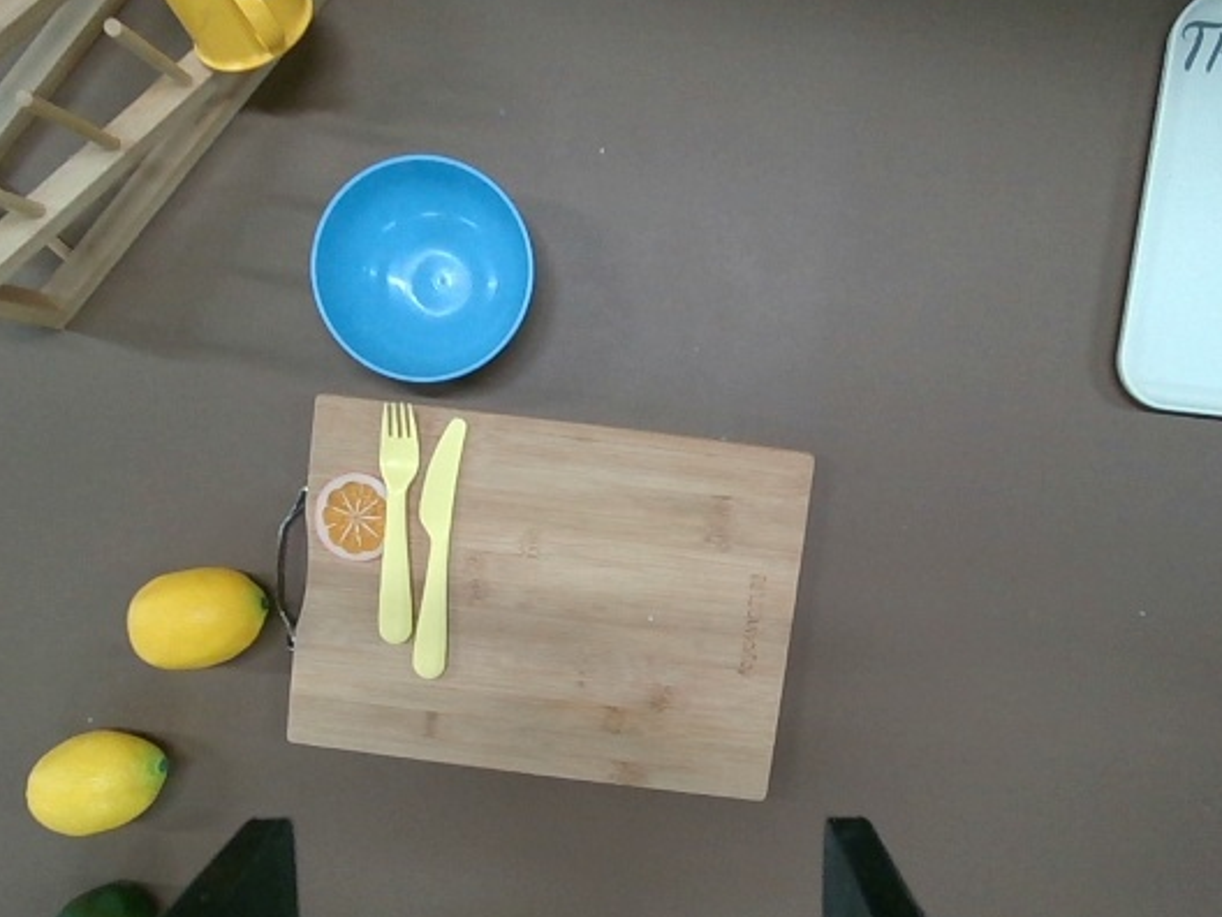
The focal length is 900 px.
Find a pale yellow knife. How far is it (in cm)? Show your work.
Location: (438, 494)
Edge pixels: (424, 677), (446, 426)
Apparent span = sqrt((446 - 424)**2 + (677 - 426)**2) = 252 px
Physical span ~ 16.8 cm
Depth = focal length * physical span / apparent span = 900 * 16.8 / 252 = 60.0 cm
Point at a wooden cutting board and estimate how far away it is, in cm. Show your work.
Location: (623, 559)
Edge pixels: (310, 569), (790, 627)
Apparent span = sqrt((790 - 310)**2 + (627 - 569)**2) = 483 px
Physical span ~ 32.1 cm
Depth = focal length * physical span / apparent span = 900 * 32.1 / 483 = 59.8 cm
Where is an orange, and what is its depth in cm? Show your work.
Location: (350, 501)
Edge pixels: (350, 473), (350, 559)
Apparent span = 559 - 473 = 86 px
Physical span ~ 5.7 cm
Depth = focal length * physical span / apparent span = 900 * 5.7 / 86 = 59.7 cm
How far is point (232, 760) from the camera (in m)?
0.623
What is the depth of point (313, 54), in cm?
57.8
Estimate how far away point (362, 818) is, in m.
0.625
